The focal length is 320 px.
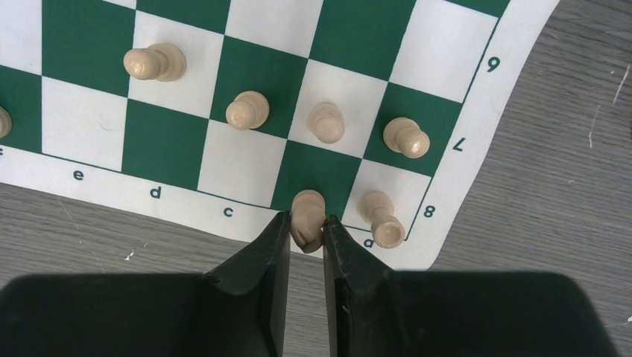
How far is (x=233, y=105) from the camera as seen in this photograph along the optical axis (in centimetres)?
12.5

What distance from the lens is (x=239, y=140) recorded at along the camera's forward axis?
15.2cm

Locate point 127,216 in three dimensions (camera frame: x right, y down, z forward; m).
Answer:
(-0.095, 0.018, 0.165)

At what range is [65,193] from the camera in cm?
15.9

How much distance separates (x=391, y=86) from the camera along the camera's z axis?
145 mm

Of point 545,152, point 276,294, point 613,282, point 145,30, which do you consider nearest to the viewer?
point 276,294

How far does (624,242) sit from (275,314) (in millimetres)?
207

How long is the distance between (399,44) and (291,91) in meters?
0.051

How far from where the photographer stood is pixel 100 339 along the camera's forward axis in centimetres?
3.0

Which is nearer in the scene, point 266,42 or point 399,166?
point 266,42

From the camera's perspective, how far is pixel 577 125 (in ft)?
0.504

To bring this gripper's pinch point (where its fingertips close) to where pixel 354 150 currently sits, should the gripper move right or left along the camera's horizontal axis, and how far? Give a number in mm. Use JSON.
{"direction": "right", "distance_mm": 23}

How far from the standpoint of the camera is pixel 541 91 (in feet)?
0.485

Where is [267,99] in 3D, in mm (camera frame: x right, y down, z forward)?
(-20, -38, 146)

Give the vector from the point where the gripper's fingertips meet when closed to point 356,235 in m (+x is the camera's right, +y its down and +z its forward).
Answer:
(0.026, 0.010, 0.021)

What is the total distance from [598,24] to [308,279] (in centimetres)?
18.1

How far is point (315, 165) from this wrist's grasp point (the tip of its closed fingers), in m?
0.028

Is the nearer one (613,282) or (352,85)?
(352,85)

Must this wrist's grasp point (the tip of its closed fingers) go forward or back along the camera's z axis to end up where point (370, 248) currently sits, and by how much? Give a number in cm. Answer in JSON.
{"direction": "forward", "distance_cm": 2.4}

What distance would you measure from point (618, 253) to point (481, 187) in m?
0.094

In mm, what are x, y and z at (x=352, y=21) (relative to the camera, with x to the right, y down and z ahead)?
(17, -68, 136)

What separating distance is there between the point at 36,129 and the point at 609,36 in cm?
26.2

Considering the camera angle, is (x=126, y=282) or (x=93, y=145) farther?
(x=93, y=145)

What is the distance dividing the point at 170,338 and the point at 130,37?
14.5 cm

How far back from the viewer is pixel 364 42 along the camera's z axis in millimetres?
138

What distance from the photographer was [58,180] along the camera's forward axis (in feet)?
0.515

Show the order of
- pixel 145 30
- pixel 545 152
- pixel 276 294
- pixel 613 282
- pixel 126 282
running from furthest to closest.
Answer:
pixel 613 282 > pixel 545 152 > pixel 145 30 > pixel 276 294 > pixel 126 282
